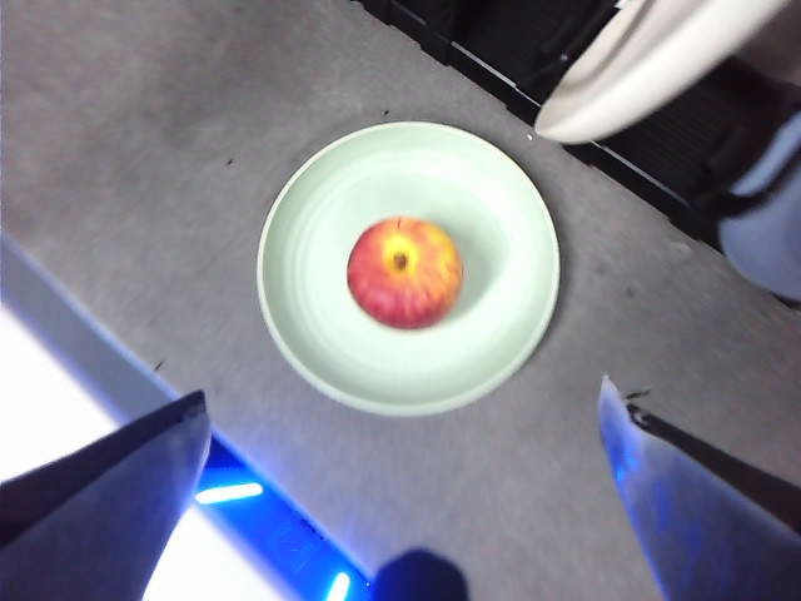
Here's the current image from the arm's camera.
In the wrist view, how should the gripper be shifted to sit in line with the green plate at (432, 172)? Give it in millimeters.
right 16 mm, then up 12 mm
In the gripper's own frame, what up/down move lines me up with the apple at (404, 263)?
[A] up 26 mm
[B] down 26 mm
[B]
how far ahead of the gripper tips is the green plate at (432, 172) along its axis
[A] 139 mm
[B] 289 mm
[B]
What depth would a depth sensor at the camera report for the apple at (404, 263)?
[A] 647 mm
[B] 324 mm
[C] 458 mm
[B]
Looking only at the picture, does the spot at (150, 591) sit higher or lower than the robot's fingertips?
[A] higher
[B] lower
[B]
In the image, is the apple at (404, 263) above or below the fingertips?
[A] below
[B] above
[B]
